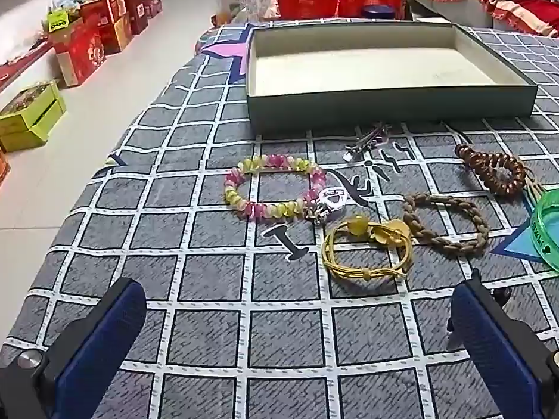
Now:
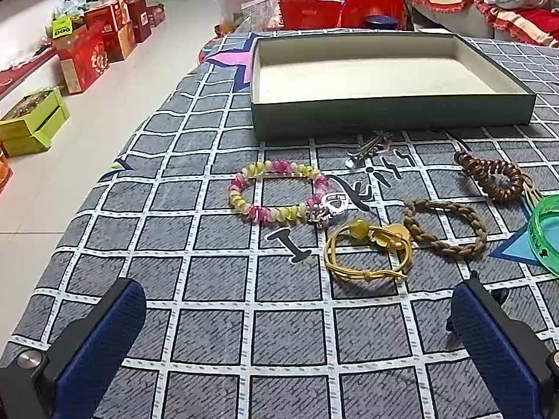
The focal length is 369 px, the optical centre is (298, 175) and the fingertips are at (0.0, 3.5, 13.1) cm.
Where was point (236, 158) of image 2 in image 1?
[231, 152]
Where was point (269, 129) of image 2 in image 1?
[266, 122]
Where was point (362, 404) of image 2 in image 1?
[361, 407]
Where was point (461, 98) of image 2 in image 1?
[461, 89]
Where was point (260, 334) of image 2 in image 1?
[256, 334]
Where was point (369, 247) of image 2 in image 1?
[368, 244]
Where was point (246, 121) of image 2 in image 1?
[242, 113]
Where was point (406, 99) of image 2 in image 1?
[405, 91]
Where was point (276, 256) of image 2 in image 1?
[273, 254]
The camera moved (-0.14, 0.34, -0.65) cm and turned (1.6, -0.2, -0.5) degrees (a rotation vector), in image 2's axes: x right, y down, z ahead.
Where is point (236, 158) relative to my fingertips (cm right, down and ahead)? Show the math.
Match in image 1: (231, 152)
Lens distortion: small
With the camera's turn undone = (231, 152) rotated by (-1.6, 0.2, 0.5) degrees = (233, 162)
Shift in y = 162 - 158 = 4 px, too small to triangulate
Estimated depth ≈ 30.4 cm
Right of the camera = (x - centre x) * depth / focal length = (236 - 298) * 30.4 / 369 = -5.1 cm
Down from the camera = (y - centre y) * depth / focal length = (158 - 175) * 30.4 / 369 = -1.4 cm
Offset = (right, down, depth) - fingertips = (-5.1, -1.4, 30.4) - (0.0, 3.5, 13.1) = (-5.1, -4.9, 17.3) cm
Is that point where the fingertips would close? no
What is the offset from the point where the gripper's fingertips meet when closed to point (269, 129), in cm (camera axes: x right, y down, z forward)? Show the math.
Match in image 1: (266, 122)
Lens distortion: small
With the camera's turn undone = (266, 122) rotated by (-1.6, 0.2, 0.5) degrees = (268, 132)
Shift in y = 132 - 129 = 3 px, too small to triangulate
Estimated depth ≈ 32.1 cm
Right of the camera = (x - centre x) * depth / focal length = (269 - 298) * 32.1 / 369 = -2.5 cm
Down from the camera = (y - centre y) * depth / focal length = (129 - 175) * 32.1 / 369 = -4.0 cm
Offset = (right, down, depth) - fingertips = (-2.5, -4.0, 32.1) - (0.0, 3.5, 13.1) = (-2.5, -7.5, 19.0) cm
Is that point where the fingertips would close? no
